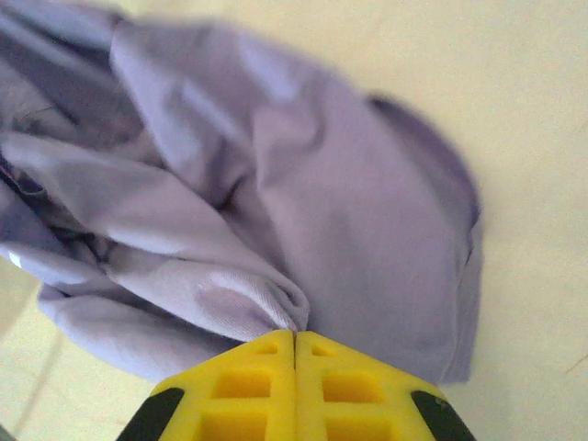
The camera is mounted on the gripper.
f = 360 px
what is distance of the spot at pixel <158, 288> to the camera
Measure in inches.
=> Roughly 7.4 inches.
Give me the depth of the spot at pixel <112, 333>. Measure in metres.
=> It's roughly 0.191 metres from the lens.
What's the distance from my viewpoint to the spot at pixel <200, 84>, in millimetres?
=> I'd say 230 millimetres.
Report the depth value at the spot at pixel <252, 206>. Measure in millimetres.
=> I'd say 245 millimetres.
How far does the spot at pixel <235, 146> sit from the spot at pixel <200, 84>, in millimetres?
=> roughly 45 millimetres
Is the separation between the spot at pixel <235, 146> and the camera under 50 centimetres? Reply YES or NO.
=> YES
